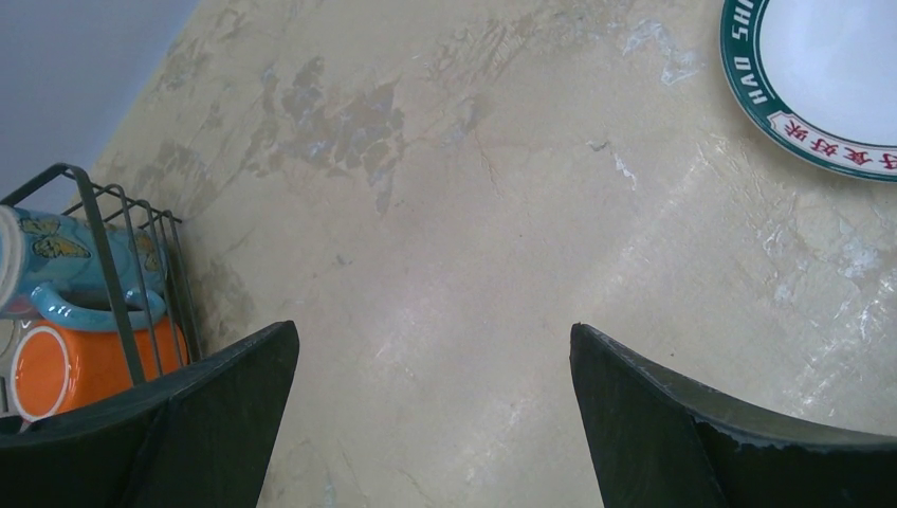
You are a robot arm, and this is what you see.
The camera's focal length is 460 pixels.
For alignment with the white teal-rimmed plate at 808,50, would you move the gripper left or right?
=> Easy: right.
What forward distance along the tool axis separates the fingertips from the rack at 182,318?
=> 16.0cm more.
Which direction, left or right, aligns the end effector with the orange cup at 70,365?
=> Confirmed: left.
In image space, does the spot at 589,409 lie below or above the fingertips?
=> The spot at 589,409 appears below the fingertips in the image.
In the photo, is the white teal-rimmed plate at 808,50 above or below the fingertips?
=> The white teal-rimmed plate at 808,50 appears above the fingertips in the photo.
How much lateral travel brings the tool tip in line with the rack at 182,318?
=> Something like 24.8cm left.
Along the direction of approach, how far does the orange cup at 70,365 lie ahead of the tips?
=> 7.8cm from the fingertips.
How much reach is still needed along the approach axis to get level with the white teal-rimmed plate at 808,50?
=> Still 21.7cm.
